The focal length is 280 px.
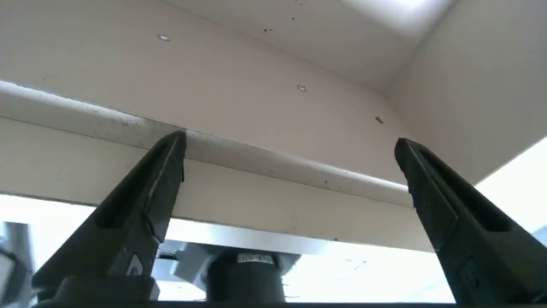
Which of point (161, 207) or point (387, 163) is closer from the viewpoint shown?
point (161, 207)

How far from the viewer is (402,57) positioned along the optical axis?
25.9 centimetres

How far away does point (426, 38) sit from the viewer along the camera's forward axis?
0.813ft

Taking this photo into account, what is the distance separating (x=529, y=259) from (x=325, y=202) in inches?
3.67

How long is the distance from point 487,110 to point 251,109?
6.26 inches

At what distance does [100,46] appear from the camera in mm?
142

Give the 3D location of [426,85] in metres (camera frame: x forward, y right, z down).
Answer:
(0.235, 0.131, -0.057)

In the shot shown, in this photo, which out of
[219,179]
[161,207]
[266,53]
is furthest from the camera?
[266,53]

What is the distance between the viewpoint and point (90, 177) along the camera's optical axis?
111 millimetres

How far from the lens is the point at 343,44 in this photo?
24.6cm

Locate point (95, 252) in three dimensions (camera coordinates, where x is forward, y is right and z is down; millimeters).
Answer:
(70, -44, 25)

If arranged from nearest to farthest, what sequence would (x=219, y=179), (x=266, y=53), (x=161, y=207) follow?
(x=161, y=207) < (x=219, y=179) < (x=266, y=53)

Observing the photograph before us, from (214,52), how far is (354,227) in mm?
141

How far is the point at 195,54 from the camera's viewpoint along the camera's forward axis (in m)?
0.18

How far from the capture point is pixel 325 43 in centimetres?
24.3

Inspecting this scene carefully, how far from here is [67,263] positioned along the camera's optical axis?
0.218ft

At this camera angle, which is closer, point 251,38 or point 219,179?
point 219,179

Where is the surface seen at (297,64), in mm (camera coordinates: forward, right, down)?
(235, 21, -74)

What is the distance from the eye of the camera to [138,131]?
125 mm

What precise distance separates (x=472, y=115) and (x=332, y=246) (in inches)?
5.61

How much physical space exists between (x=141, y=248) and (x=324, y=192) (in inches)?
4.10

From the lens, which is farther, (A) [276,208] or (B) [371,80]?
(B) [371,80]
